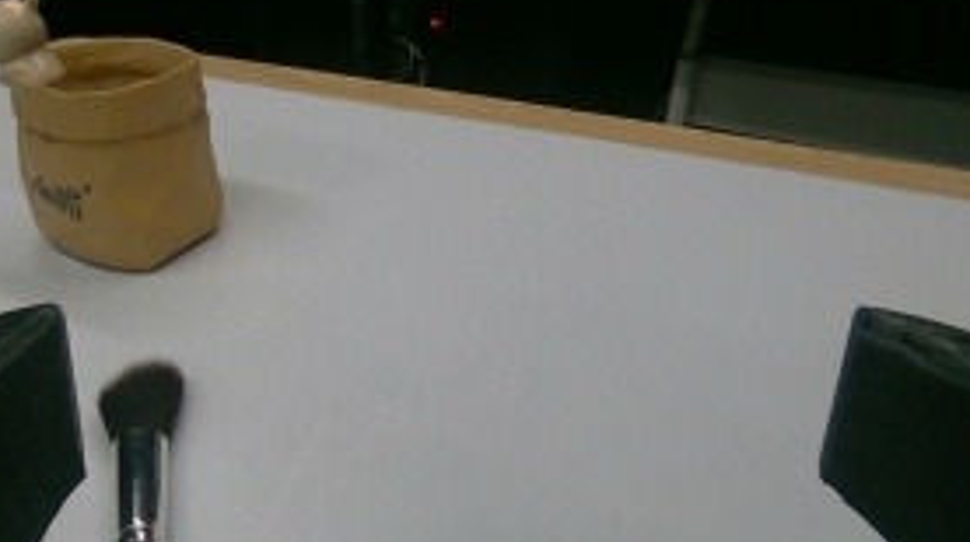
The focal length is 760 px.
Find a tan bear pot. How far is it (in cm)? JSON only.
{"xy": [124, 190], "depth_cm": 29.5}
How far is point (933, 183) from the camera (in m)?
0.40
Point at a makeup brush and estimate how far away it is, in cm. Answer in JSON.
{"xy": [145, 389], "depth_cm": 23.1}
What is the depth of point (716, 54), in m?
1.51
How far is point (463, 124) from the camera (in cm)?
45.1
